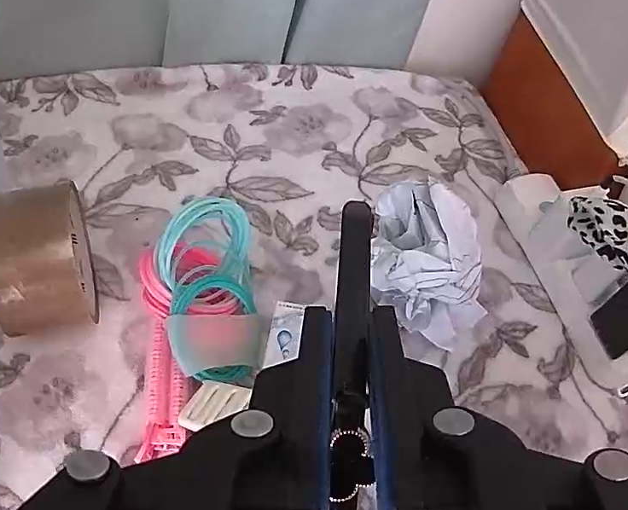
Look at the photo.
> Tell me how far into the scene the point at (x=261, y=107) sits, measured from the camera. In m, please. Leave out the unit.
0.439
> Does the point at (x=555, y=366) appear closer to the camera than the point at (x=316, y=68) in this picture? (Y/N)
Y
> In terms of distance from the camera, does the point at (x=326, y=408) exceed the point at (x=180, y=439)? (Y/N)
N
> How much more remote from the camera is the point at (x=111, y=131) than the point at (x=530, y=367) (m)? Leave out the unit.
0.065
